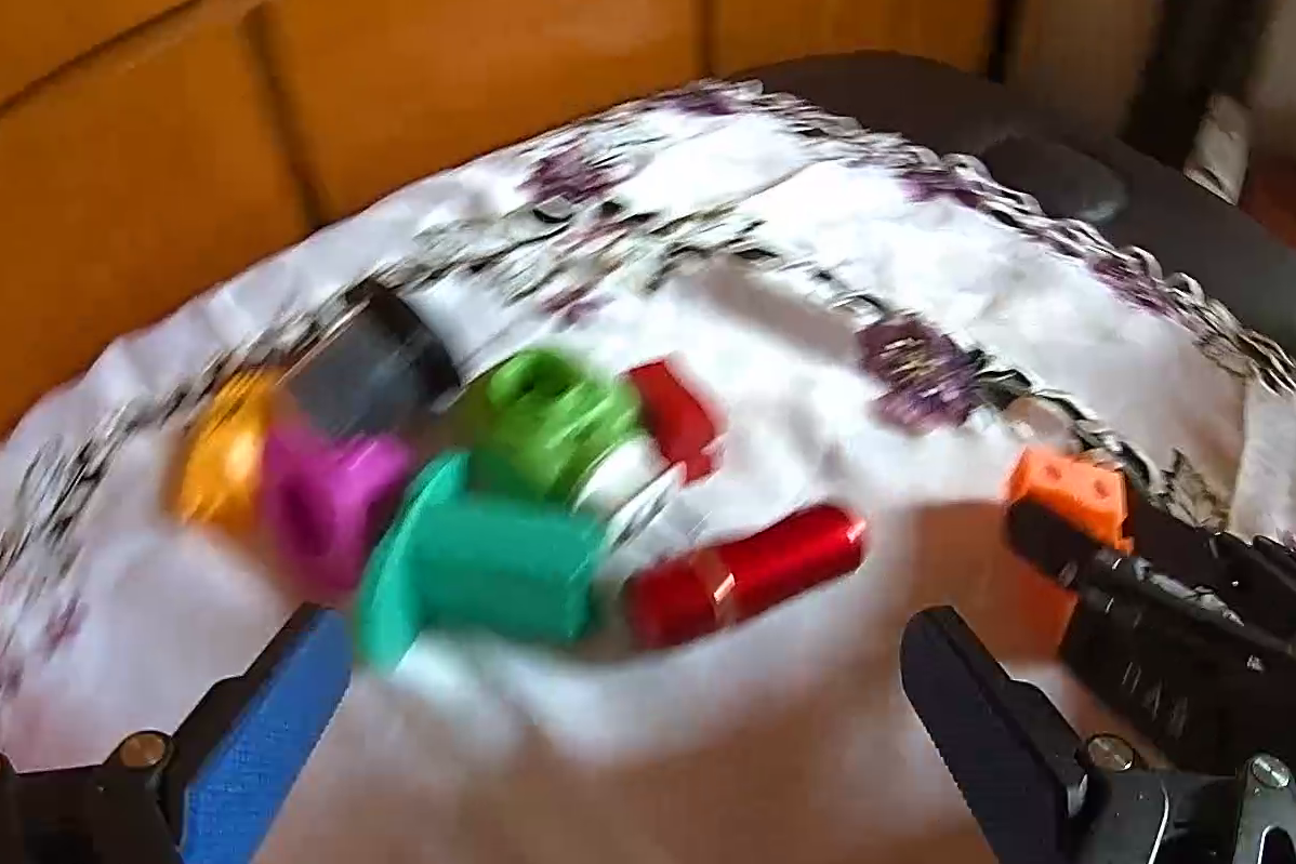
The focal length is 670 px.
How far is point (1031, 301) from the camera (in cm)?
28.2
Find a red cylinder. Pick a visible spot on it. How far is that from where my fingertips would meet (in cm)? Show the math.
Where the fingertips would meet: at (623, 587), depth ≈ 13.1 cm
Red cylinder: at (711, 587), depth ≈ 16.8 cm
Forward = object depth - fingertip depth = 16.8 - 13.1 = 3.7 cm
Right of the fingertips ≈ 2.3 cm
Down from the fingertips ≈ 1.1 cm
Straight-line distance = √(forward² + right² + down²) = √(3.7² + 2.3² + 1.1²) = 4.5 cm
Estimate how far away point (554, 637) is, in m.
0.175
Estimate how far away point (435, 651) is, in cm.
17.7
